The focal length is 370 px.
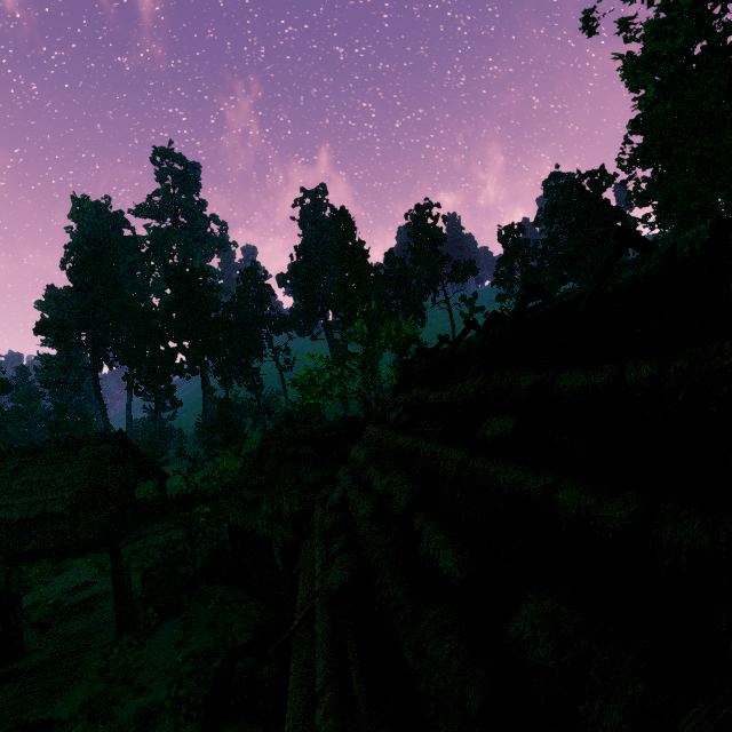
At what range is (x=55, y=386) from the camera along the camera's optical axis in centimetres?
5122

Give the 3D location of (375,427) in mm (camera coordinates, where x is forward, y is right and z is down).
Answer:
(10430, 277, 1744)

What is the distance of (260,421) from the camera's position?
62.2 m

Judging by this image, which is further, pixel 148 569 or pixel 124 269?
pixel 124 269

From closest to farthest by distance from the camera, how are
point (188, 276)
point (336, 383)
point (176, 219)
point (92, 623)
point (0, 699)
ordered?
point (0, 699) → point (92, 623) → point (336, 383) → point (188, 276) → point (176, 219)

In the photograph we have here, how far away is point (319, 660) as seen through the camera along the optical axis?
4047 millimetres

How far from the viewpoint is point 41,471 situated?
27.7 metres

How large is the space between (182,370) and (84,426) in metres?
25.1

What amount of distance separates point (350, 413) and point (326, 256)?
29599mm

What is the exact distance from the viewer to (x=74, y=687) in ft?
35.9

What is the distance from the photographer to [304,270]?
59.2 meters

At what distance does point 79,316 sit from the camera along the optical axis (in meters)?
56.2

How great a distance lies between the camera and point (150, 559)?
20812 mm

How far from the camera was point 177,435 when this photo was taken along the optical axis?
7156 centimetres

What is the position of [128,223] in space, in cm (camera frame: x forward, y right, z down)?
(7338, -4758, -2855)

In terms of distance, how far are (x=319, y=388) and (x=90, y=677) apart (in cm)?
1705

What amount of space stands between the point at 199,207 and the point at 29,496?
2593 inches

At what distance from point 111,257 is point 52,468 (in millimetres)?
43060

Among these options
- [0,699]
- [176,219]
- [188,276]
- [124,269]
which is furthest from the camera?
[176,219]

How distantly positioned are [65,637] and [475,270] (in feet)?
182

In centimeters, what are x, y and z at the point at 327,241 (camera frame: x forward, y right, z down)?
(6912, -724, -2344)

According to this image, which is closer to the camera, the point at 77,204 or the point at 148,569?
the point at 148,569

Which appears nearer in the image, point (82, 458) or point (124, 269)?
point (82, 458)
